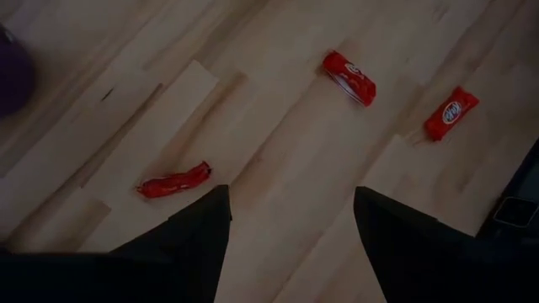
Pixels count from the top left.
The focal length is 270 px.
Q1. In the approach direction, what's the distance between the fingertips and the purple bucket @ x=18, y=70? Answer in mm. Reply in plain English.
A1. About 189 mm along the axis.

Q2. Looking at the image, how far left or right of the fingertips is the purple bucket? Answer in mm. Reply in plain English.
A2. 268 mm left to line up with the purple bucket.

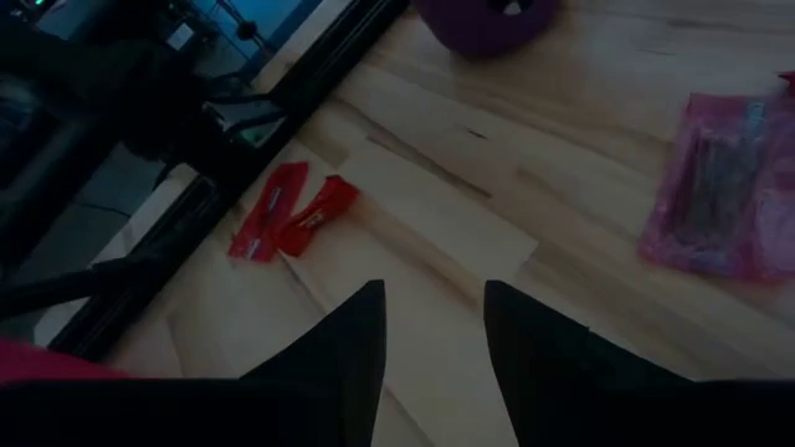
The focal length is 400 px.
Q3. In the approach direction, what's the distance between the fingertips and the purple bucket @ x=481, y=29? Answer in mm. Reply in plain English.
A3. About 255 mm along the axis.

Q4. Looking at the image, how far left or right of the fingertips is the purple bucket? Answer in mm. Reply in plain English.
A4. 52 mm right to line up with the purple bucket.

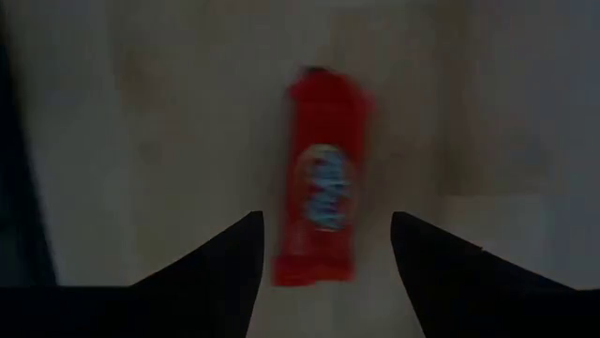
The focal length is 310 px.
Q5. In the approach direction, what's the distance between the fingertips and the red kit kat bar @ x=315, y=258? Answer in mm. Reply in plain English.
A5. About 14 mm along the axis.

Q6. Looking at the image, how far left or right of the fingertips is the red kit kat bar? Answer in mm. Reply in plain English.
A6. 5 mm left to line up with the red kit kat bar.

